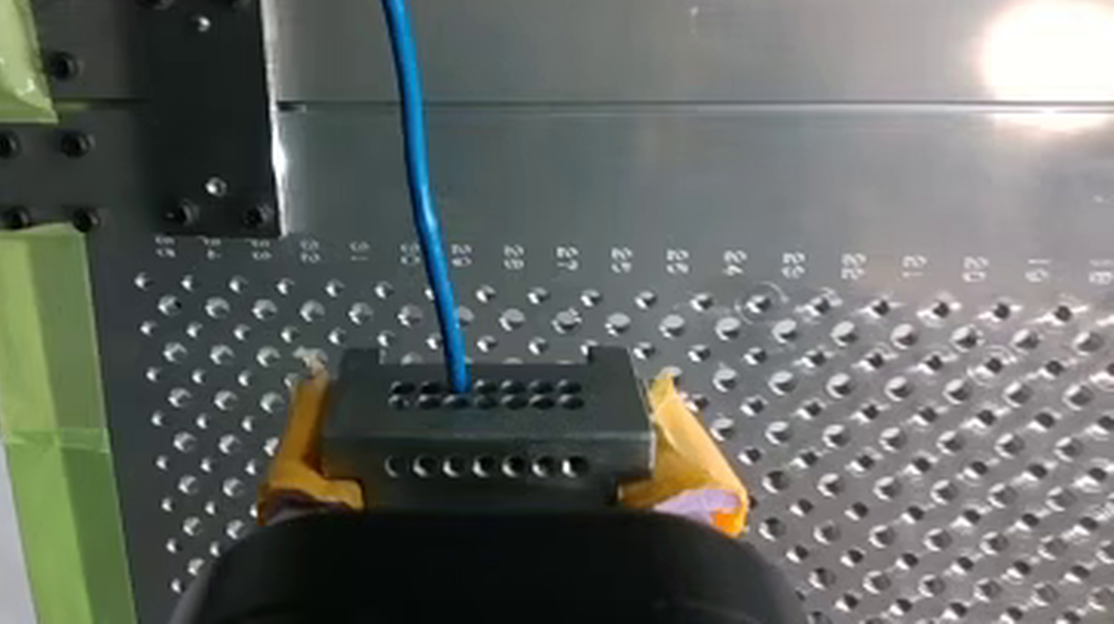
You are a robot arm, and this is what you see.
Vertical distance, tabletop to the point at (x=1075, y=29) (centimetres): 0
